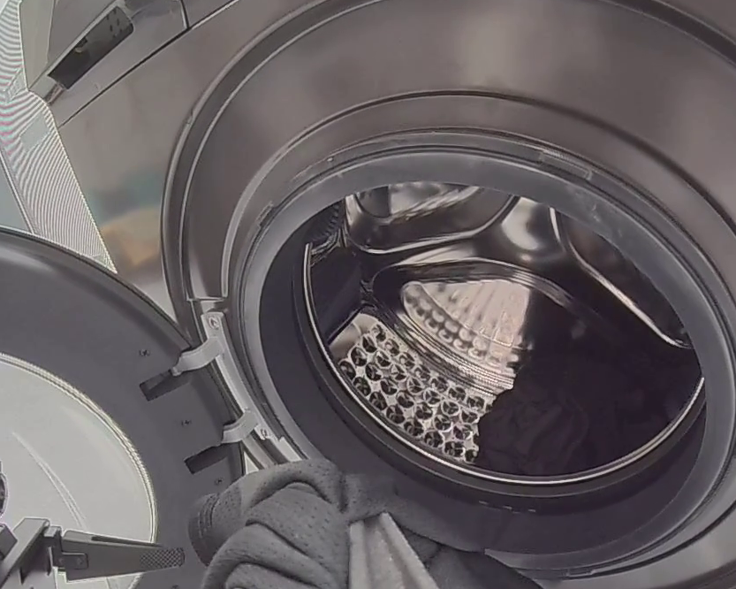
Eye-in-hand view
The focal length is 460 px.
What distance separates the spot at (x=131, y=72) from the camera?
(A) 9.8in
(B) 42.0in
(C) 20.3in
(A)
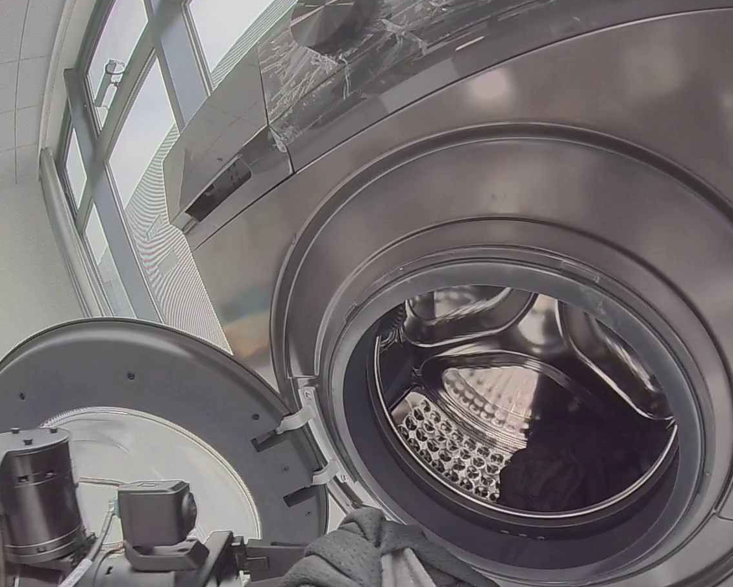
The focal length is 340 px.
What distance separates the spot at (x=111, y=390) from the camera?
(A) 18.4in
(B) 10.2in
(B)
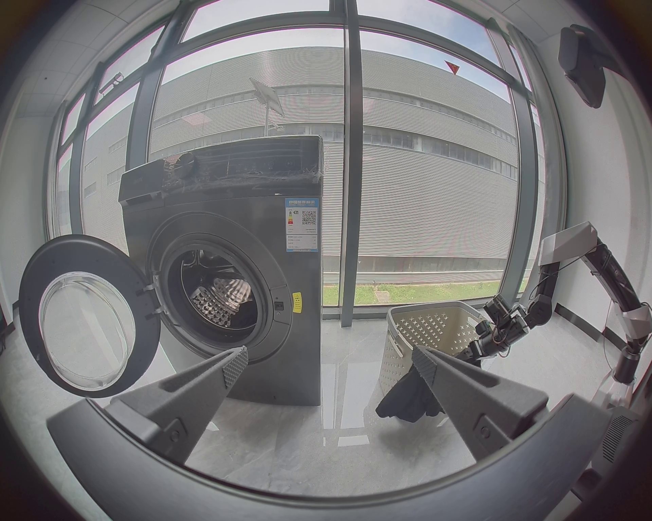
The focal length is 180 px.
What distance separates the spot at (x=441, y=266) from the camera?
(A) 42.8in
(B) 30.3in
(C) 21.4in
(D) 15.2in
(A)
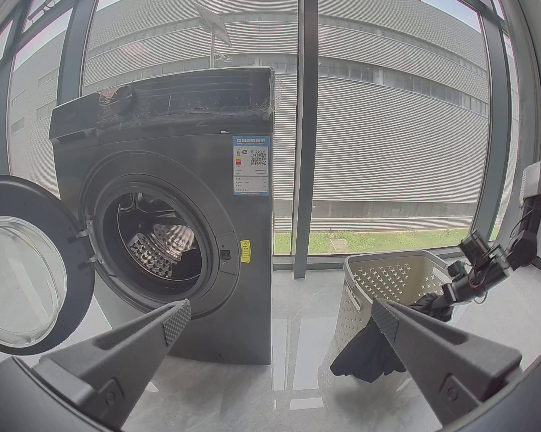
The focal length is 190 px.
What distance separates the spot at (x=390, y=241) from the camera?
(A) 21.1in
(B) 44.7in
(B)
